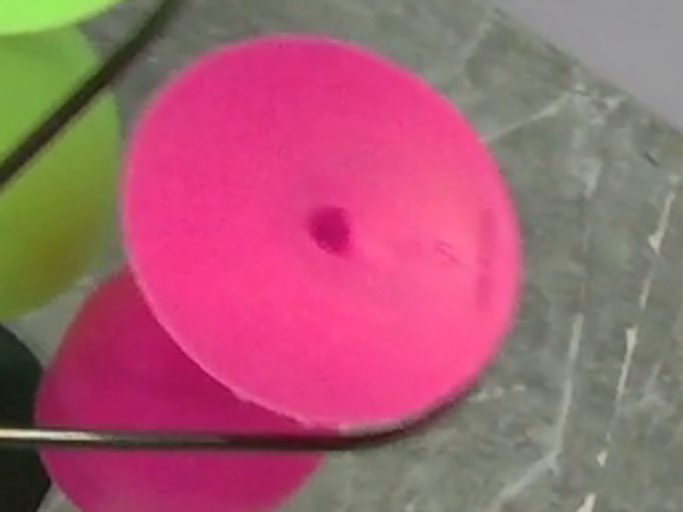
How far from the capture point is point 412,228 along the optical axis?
20.3cm

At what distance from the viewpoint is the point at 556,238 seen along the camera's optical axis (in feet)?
2.115

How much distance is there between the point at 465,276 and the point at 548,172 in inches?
18.64

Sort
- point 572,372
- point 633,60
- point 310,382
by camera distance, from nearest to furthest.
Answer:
point 310,382 → point 572,372 → point 633,60

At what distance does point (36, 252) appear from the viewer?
0.305m

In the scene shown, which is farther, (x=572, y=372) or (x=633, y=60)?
(x=633, y=60)

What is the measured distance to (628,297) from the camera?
65.0cm

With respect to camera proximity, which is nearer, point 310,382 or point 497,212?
point 310,382

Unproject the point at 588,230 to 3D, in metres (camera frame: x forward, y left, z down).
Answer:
(0.655, -0.155, -0.017)

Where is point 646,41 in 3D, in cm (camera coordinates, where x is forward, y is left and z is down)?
(66.1, -19.2, -13.6)

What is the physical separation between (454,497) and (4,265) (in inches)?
12.80

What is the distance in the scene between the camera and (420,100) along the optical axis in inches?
8.32

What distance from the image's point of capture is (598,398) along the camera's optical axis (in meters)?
0.618

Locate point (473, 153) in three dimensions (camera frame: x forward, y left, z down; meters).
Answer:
(0.211, -0.026, -0.020)

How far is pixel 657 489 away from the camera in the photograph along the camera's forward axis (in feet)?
2.006

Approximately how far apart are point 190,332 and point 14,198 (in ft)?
0.388

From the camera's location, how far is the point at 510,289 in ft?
0.666

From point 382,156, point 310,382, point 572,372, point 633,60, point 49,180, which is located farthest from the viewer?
point 633,60

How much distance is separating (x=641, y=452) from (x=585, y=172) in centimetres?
18.4

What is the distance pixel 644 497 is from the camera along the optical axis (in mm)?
605

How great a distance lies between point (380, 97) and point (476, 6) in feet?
1.617

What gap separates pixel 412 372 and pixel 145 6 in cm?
44.7

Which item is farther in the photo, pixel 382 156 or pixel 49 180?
pixel 49 180
